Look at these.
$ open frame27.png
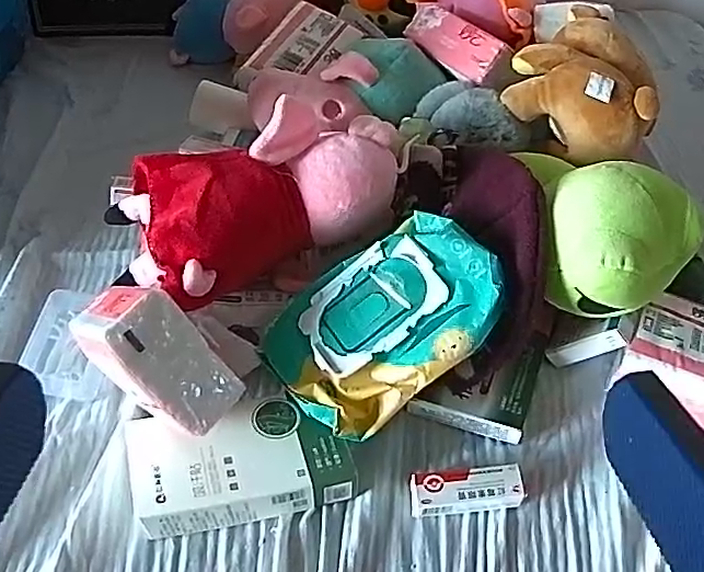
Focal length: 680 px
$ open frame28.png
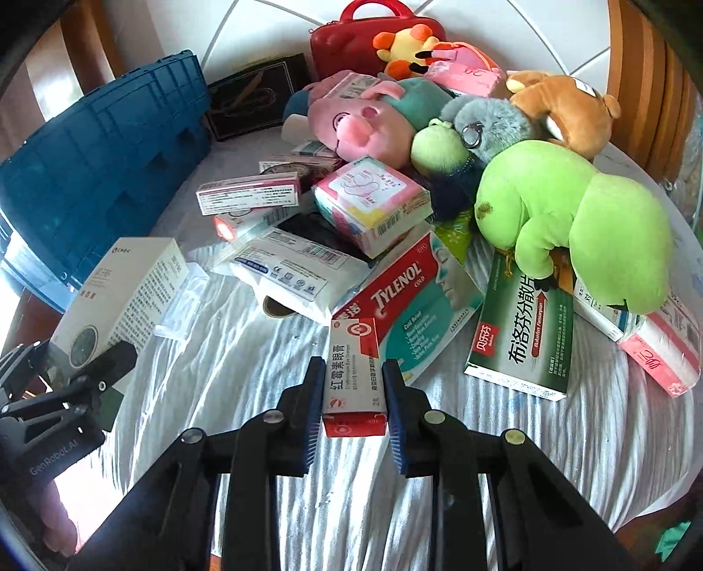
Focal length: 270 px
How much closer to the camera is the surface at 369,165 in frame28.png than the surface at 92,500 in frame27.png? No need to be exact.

8 inches

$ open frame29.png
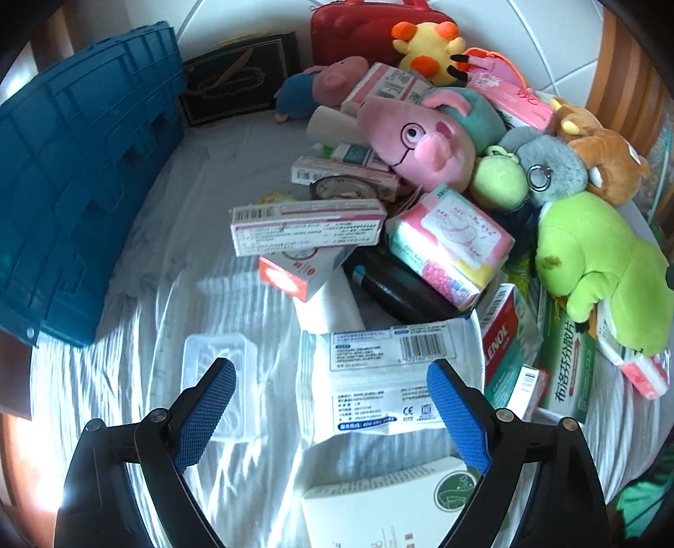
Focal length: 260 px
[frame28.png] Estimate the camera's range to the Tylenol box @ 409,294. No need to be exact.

7 inches

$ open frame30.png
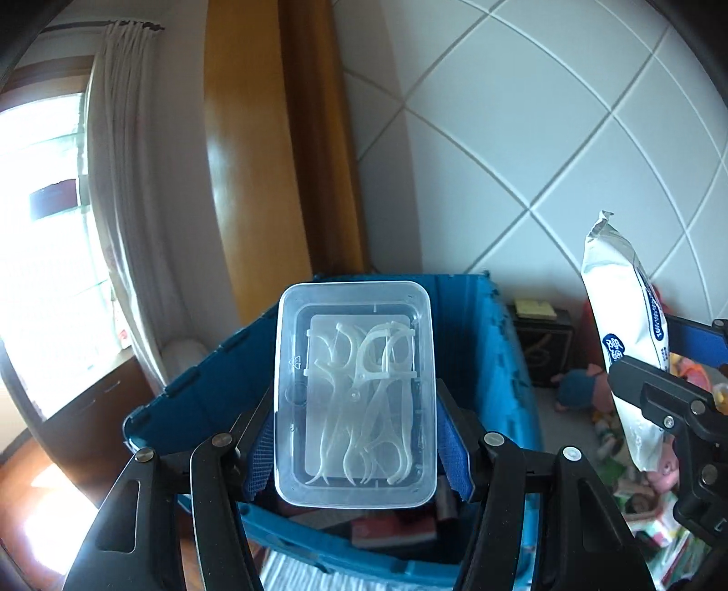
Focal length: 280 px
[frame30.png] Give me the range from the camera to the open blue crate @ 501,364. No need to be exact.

11 inches

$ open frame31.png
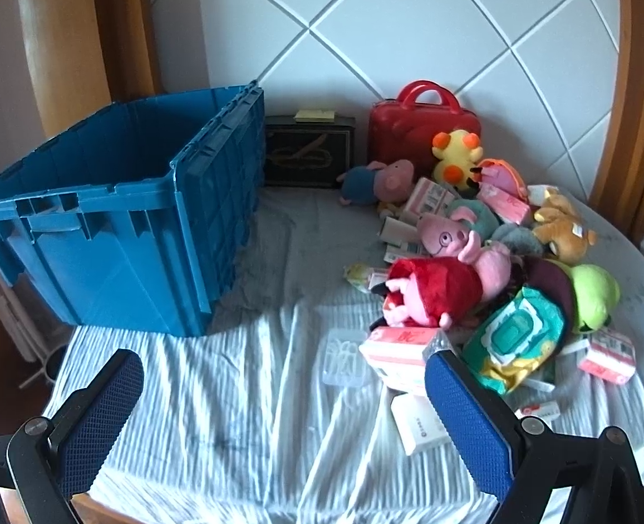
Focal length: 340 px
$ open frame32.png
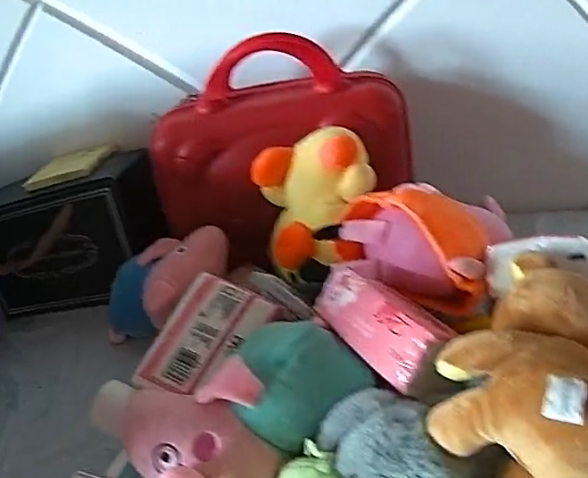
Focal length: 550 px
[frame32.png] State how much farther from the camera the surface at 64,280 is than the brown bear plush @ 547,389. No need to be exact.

20 inches

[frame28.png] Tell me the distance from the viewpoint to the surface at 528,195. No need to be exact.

7 inches

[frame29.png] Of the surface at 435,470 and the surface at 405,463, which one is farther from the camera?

The surface at 405,463

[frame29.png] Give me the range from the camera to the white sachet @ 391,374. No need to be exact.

5 inches

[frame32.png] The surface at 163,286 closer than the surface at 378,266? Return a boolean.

False

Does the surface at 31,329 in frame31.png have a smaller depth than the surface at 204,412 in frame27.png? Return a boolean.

False

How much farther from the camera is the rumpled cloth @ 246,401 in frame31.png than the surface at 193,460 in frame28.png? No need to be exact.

16 inches

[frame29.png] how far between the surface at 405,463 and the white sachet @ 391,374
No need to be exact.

4 inches

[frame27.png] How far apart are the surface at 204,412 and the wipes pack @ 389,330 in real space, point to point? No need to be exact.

5 inches

